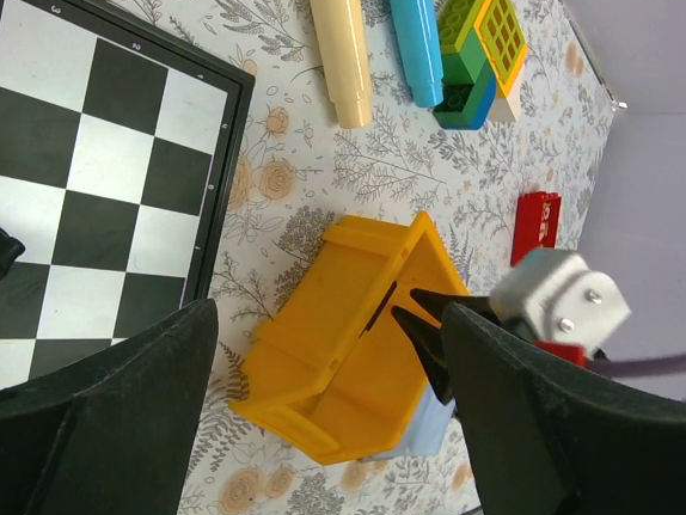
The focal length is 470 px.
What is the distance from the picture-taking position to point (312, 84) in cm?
33.0

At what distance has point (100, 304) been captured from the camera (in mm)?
233

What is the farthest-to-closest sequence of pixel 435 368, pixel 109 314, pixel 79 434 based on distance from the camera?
pixel 435 368
pixel 109 314
pixel 79 434

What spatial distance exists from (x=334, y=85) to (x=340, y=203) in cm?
9.2

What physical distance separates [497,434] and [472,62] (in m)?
0.39

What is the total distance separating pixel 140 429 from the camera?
0.292ft

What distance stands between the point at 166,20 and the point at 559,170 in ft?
2.04

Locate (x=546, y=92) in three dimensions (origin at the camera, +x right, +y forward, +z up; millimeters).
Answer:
(269, 618, 218)

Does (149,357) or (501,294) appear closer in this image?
(149,357)

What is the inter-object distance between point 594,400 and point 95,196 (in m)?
0.22

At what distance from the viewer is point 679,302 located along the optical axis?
77.2 cm

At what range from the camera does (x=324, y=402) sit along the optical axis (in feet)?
1.31

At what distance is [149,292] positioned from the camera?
0.25m

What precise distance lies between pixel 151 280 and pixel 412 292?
200 millimetres

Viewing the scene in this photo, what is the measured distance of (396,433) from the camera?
35.6cm

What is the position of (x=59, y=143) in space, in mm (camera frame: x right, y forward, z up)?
(-127, 205, 51)

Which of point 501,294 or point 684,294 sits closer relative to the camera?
point 501,294

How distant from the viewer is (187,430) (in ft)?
0.39

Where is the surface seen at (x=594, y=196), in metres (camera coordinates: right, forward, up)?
(0.474, 0.885, 0.115)

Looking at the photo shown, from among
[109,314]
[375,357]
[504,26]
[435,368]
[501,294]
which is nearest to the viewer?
[501,294]

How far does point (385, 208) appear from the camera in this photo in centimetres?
41.9

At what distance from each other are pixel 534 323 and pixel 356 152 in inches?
8.73

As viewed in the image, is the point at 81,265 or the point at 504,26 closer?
the point at 81,265
